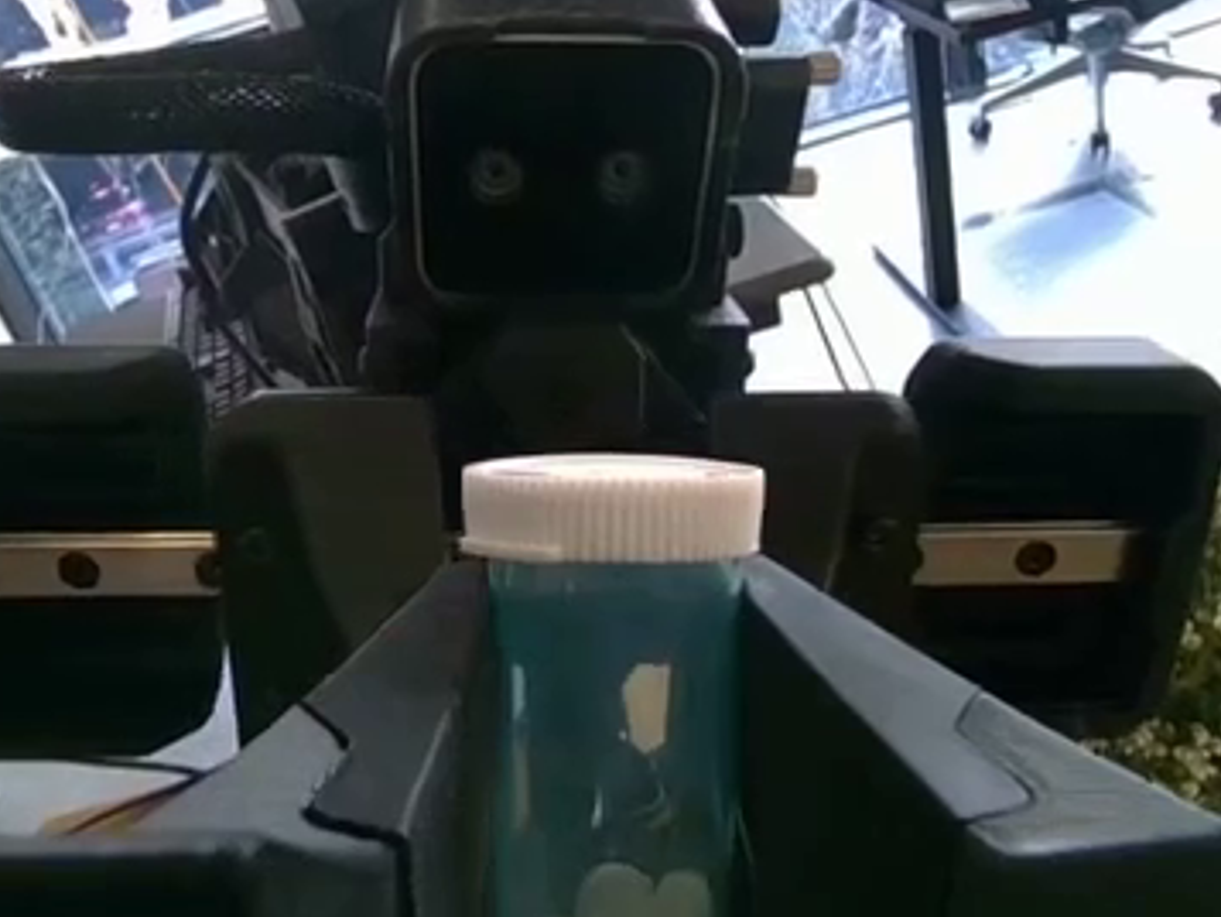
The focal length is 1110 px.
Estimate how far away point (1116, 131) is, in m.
3.191
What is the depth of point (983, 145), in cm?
332.5
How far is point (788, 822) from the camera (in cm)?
8.4
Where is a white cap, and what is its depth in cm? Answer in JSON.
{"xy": [562, 511], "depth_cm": 9.4}
